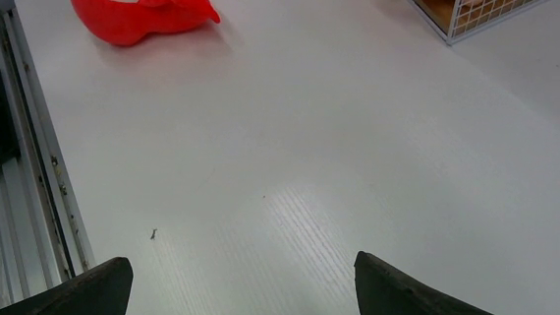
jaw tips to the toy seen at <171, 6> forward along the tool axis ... 422 mm
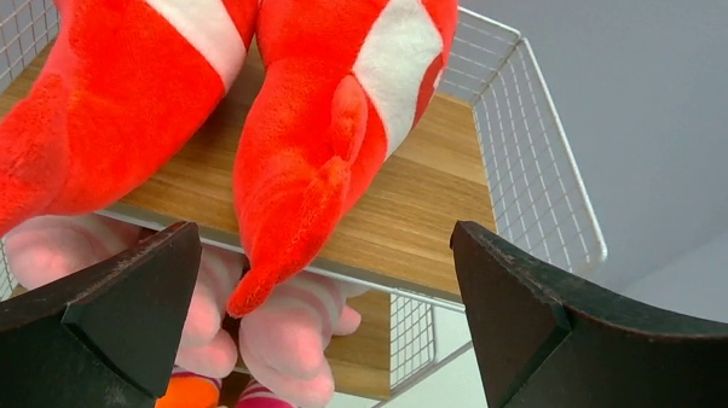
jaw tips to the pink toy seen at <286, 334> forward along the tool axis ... 27 mm
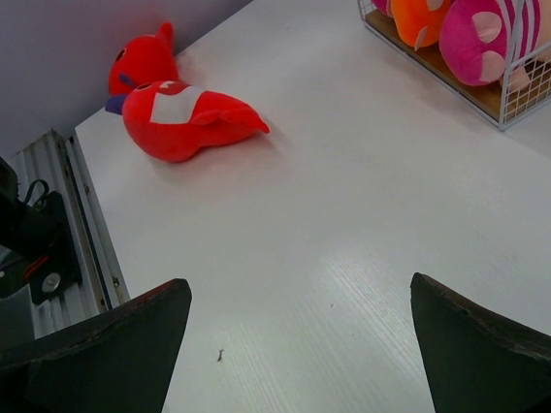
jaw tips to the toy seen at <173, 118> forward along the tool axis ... 341 mm
